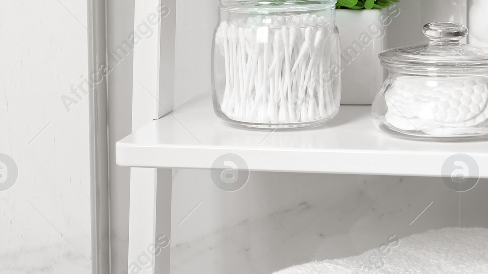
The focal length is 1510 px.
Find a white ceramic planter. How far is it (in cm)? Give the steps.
Position in the image: (362, 51)
Opposite edges: (354, 103), (368, 11)
Apparent span = sqrt((368 - 354)^2 + (103 - 11)^2) = 93 px
Real span: about 7.2 cm
Depth = focal length * real span / apparent span = 1510 * 7.2 / 93 = 116.9 cm
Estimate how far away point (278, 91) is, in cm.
107.3
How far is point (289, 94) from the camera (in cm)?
107.4
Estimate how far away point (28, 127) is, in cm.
130.5
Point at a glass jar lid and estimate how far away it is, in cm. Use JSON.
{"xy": [445, 53], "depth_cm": 107.3}
